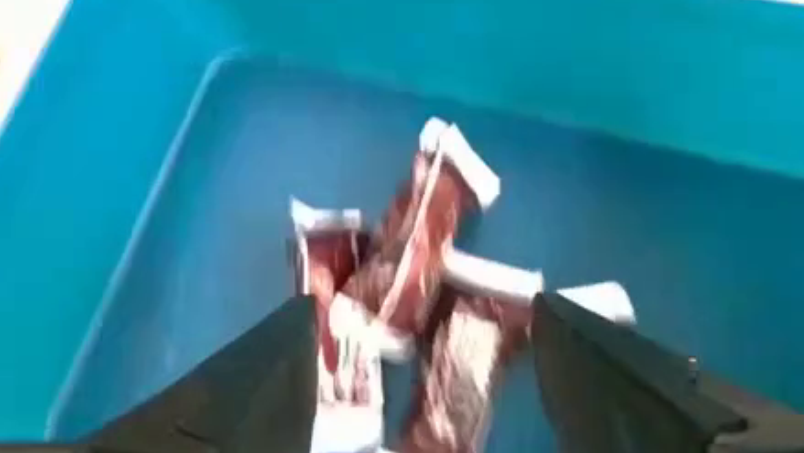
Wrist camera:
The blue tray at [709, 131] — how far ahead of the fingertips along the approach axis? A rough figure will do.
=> 3 inches.
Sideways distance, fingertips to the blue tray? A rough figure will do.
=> Right by 4 inches.
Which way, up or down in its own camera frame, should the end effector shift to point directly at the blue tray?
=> Up.
